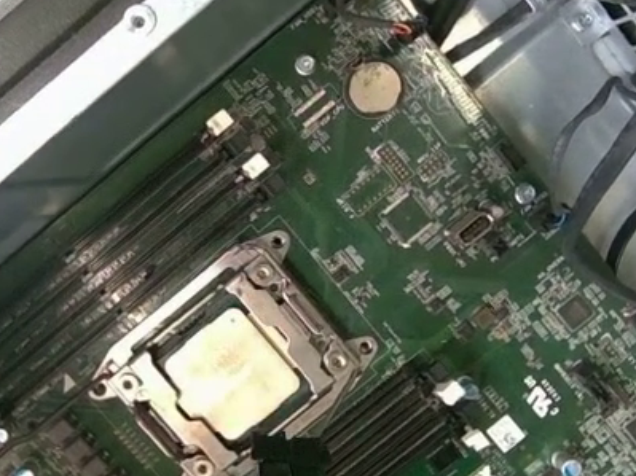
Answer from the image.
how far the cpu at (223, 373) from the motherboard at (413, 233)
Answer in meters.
about 0.095 m

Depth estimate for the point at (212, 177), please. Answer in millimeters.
about 246 mm

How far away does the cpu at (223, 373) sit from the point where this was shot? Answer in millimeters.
about 250 mm

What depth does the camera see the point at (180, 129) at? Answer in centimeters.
about 24.4 cm

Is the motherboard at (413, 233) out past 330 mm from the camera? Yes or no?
no

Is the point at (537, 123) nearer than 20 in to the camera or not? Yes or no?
yes

